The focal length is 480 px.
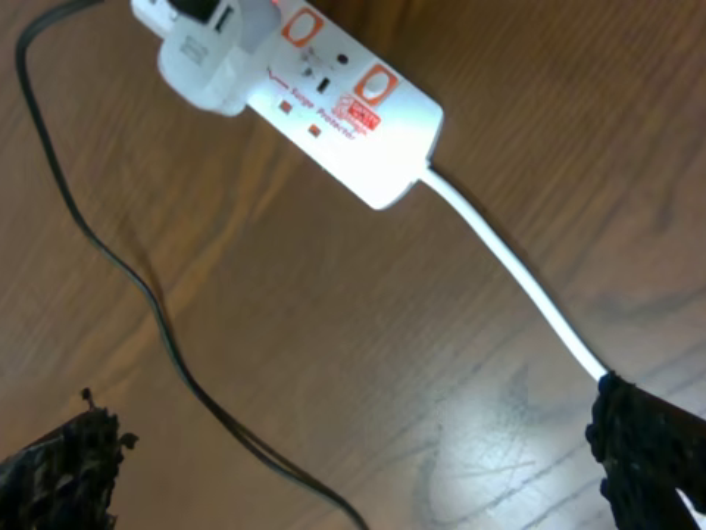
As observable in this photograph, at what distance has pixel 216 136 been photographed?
0.308 meters

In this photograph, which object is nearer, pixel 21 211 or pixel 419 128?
pixel 419 128

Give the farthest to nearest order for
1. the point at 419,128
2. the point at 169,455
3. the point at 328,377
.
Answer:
the point at 169,455, the point at 328,377, the point at 419,128

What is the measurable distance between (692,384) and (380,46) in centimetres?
25.4

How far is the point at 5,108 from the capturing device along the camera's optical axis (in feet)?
1.135

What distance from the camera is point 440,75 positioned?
27.2 centimetres

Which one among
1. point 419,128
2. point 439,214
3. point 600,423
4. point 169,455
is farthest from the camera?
point 169,455

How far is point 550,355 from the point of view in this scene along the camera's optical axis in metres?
0.276

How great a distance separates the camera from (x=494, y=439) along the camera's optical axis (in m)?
0.289

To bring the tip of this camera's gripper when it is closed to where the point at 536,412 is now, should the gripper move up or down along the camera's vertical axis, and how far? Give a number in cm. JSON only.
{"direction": "down", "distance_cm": 5.2}

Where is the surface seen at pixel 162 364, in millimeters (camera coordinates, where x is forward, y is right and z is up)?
(338, -137, -71)

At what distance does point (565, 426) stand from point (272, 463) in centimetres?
18.8

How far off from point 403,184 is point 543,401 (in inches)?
5.86

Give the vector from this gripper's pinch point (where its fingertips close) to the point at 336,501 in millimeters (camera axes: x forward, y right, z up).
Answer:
(223, -8, -123)

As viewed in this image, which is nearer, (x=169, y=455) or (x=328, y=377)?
(x=328, y=377)

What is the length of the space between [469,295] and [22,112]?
0.345 metres

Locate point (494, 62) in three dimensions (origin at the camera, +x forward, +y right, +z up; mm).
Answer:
(264, 78, 112)

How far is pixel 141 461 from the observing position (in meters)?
0.352

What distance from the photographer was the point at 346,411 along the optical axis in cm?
30.9

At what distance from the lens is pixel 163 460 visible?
0.348m

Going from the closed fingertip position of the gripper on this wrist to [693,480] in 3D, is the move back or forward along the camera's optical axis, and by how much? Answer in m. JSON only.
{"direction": "back", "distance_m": 0.027}

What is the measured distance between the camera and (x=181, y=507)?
34.8 centimetres

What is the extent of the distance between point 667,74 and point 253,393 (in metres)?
0.303

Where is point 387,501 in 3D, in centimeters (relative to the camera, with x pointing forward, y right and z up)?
(30.9, 2.2, -15.3)

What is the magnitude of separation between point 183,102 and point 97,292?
15.2cm

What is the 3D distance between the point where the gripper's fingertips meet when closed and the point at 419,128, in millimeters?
195

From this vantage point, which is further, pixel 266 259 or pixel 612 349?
pixel 266 259
